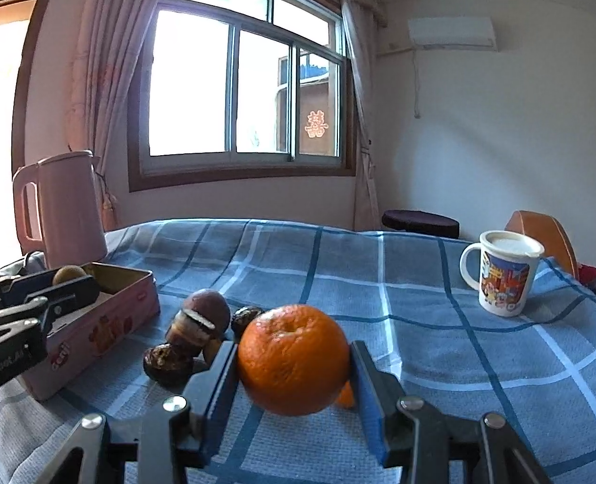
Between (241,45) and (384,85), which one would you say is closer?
(241,45)

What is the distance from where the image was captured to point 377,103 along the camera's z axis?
248.5cm

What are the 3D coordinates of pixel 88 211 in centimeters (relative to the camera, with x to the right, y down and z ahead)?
(-38.7, -7.0, 43.5)

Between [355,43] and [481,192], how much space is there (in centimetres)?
162.0

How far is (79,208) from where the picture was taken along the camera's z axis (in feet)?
1.36

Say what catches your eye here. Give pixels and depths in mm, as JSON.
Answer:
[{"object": "tin", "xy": [102, 324], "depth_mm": 226}]

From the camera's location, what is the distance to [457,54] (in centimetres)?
185.2

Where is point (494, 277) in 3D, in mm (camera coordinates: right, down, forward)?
(255, 39, 309)

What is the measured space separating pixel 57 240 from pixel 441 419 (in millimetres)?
585

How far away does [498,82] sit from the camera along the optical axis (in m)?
1.70

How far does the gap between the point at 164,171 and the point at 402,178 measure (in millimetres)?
2047

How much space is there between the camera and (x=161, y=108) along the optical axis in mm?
1241

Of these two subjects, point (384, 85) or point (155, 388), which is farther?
point (384, 85)

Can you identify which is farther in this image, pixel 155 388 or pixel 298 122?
pixel 298 122

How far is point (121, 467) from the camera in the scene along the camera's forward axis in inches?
2.07

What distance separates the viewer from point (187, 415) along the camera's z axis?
0.07m

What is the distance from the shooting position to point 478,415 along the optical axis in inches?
6.31

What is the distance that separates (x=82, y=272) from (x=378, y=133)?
278.8 centimetres
